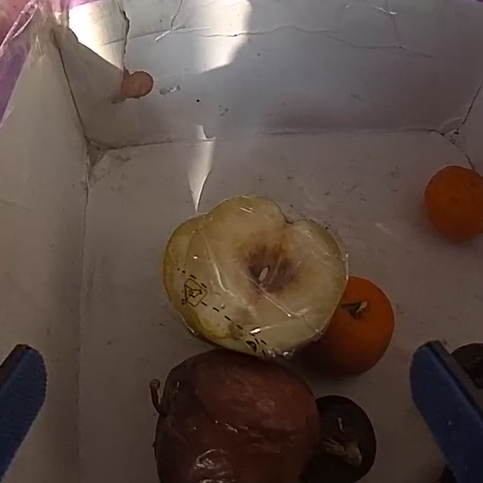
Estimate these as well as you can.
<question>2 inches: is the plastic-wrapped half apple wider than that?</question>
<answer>Yes</answer>
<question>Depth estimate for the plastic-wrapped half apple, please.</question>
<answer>Depth: 6.5 inches.</answer>
